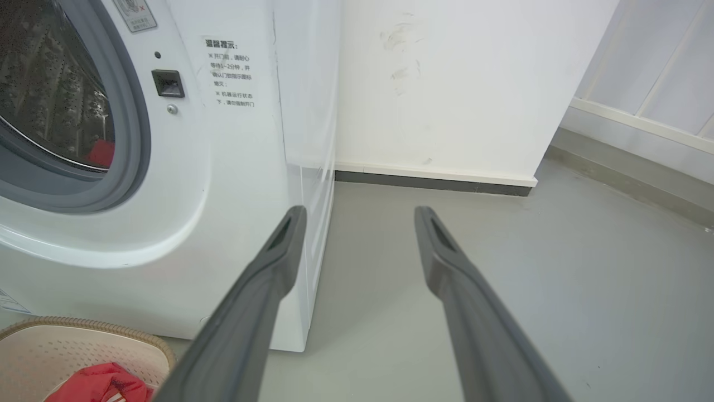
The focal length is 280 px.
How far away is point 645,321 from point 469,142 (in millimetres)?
610

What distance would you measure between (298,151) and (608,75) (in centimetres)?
144.1

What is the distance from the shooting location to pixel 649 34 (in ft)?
3.13

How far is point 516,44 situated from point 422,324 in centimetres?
71.3

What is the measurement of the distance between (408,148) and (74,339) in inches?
33.84

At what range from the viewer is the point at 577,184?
3.400 ft

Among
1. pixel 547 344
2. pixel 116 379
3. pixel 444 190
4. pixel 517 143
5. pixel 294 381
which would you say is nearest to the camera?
pixel 116 379

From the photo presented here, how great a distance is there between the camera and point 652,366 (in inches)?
20.03

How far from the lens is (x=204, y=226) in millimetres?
301

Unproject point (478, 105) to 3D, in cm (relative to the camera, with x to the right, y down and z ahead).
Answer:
(35.4, -26.2, 77.9)

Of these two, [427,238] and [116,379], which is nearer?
[427,238]

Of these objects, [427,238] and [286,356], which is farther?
[286,356]

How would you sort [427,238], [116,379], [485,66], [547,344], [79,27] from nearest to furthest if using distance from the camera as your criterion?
1. [427,238]
2. [79,27]
3. [116,379]
4. [547,344]
5. [485,66]

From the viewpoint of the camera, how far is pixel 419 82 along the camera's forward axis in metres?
0.76

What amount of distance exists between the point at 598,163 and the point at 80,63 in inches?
64.99

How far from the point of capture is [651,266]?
0.72 m

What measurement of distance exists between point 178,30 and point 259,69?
0.194 ft

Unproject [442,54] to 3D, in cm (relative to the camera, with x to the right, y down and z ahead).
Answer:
(22.9, -37.3, 71.0)

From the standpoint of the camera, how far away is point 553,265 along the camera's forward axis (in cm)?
71.3

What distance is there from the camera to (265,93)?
210 millimetres

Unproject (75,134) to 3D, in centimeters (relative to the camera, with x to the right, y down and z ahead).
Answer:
(-56.0, -12.6, 52.6)

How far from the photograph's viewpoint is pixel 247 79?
0.20 meters

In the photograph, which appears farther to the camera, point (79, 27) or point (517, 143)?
point (517, 143)
